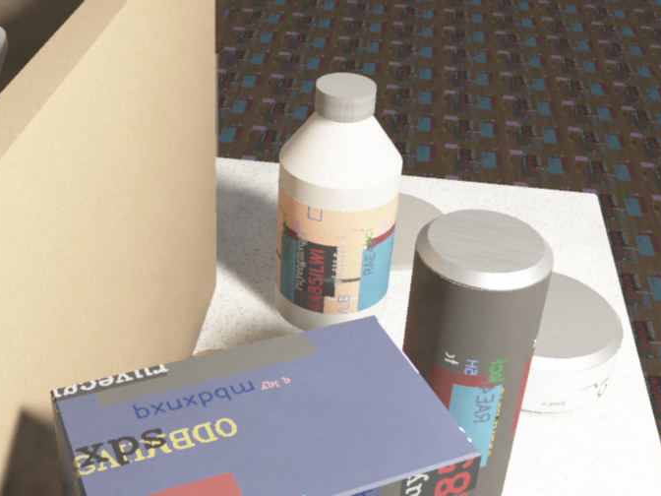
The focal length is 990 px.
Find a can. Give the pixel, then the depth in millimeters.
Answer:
[478, 325], 371 millimeters

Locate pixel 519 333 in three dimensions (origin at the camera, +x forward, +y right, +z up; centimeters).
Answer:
(37.8, 7.2, -3.2)

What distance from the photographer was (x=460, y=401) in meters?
0.392

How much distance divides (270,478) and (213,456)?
0.052 feet

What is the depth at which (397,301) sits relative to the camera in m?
0.570

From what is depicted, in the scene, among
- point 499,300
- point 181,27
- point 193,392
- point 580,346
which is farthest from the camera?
point 580,346

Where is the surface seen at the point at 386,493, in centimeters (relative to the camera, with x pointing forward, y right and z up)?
(24.5, 1.4, -6.0)

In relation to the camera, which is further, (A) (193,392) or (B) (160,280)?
(B) (160,280)

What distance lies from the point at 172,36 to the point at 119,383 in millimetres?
181

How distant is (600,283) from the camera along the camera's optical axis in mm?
597

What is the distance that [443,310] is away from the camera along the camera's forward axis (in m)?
0.374

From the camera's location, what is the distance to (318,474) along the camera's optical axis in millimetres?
243

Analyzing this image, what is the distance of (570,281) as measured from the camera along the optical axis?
0.535 metres

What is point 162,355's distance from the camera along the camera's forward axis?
44.6 cm

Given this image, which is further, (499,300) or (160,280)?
(160,280)

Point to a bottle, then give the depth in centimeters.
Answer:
[336, 209], 49.5 centimeters

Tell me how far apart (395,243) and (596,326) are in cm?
15.0

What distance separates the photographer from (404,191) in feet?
2.212

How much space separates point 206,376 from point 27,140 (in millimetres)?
78
